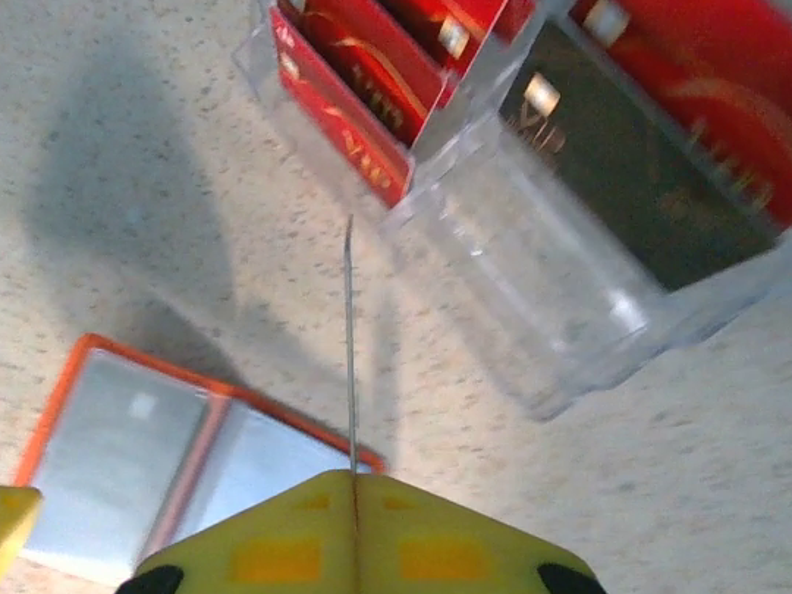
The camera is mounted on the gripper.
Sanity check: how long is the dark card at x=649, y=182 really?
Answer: Around 3.4 inches.
